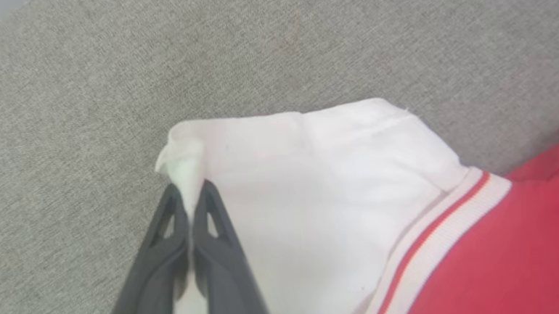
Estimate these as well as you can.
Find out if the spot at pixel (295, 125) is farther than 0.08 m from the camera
Yes

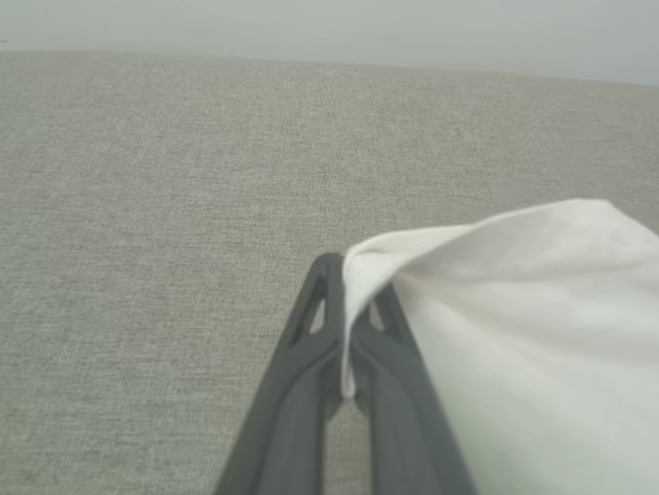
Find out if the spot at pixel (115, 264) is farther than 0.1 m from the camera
Yes

